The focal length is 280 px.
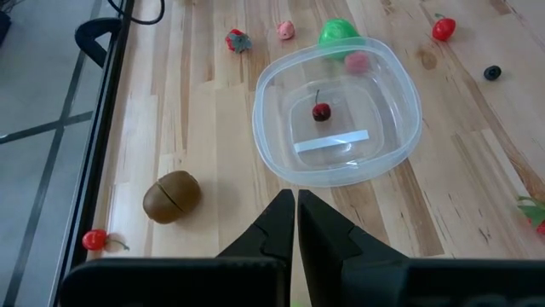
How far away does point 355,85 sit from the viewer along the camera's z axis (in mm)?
359

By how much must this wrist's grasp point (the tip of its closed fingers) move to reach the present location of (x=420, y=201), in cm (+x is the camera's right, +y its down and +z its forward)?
(13.7, 2.7, 16.8)

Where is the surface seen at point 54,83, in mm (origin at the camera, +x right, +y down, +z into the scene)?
(-1911, -628, 2369)

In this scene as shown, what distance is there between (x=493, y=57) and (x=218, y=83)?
1.188 feet

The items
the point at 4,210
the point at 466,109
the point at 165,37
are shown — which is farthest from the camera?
the point at 4,210

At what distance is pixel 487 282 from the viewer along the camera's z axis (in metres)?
0.04

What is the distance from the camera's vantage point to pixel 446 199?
272 millimetres

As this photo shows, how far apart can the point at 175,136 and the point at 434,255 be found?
0.35 metres

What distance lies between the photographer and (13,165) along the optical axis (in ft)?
6.66

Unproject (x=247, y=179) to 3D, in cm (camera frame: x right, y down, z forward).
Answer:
(-3.4, 2.8, 33.8)

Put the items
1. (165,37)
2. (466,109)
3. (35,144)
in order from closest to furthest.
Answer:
(466,109) → (165,37) → (35,144)

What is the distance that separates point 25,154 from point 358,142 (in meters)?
2.61

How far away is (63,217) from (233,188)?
187.1cm

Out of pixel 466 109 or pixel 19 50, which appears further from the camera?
pixel 19 50

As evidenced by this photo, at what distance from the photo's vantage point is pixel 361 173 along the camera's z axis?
0.973 ft

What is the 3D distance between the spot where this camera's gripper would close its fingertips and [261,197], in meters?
0.22

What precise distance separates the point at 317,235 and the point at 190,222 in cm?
28.7

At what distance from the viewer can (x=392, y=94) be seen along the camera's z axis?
340 mm

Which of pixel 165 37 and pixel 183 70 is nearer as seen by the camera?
pixel 183 70

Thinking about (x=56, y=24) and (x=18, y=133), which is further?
(x=56, y=24)

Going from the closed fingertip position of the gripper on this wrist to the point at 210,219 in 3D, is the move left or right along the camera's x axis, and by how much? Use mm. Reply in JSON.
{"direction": "left", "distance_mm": 86}

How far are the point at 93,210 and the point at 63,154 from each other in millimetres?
2003

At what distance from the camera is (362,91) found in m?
0.35

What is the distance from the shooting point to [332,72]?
0.38 m

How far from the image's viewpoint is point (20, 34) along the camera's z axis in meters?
2.98

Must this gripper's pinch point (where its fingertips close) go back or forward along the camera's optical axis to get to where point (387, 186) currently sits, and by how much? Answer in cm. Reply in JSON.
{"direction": "forward", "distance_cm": 18.3}

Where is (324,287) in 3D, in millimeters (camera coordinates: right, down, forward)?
(13, 34, 72)
